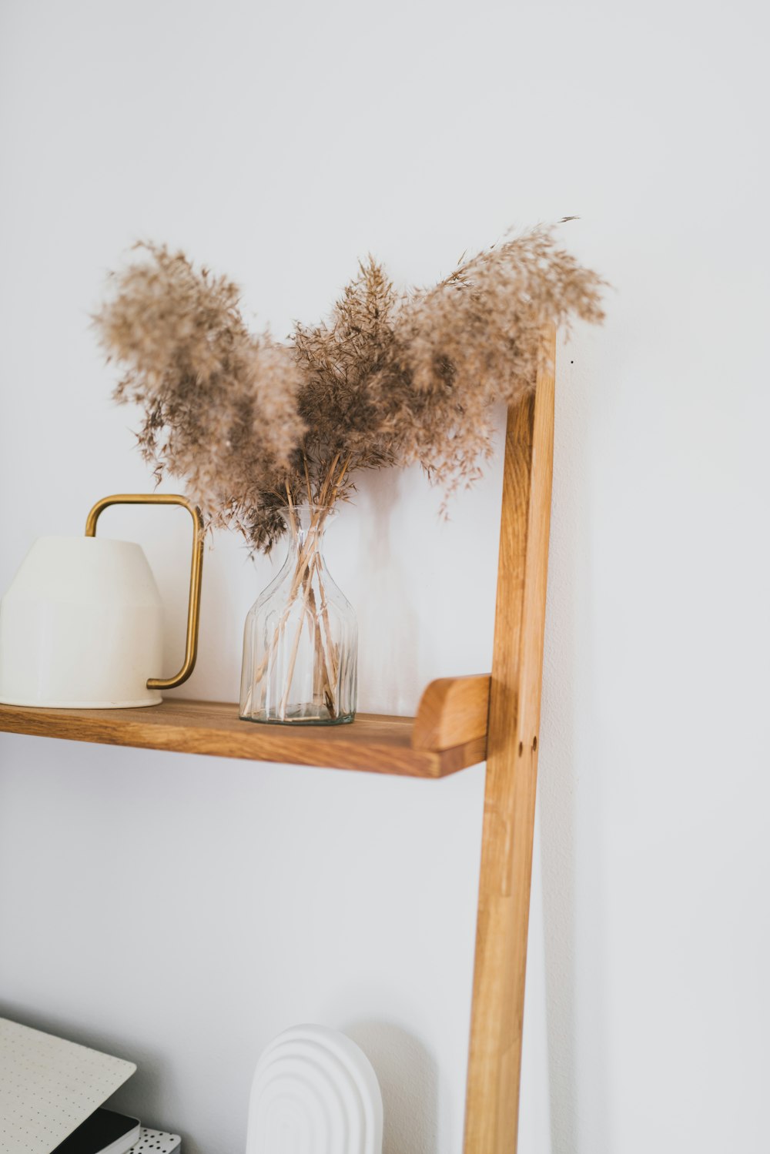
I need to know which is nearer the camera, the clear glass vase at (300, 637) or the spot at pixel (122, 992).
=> clear glass vase at (300, 637)
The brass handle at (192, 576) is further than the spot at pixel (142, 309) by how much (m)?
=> 0.260
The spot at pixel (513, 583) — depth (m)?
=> 0.737
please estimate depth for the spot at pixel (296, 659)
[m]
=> 0.800
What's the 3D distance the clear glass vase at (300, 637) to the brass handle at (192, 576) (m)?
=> 0.163
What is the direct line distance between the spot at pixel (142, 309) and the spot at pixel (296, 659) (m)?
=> 0.293
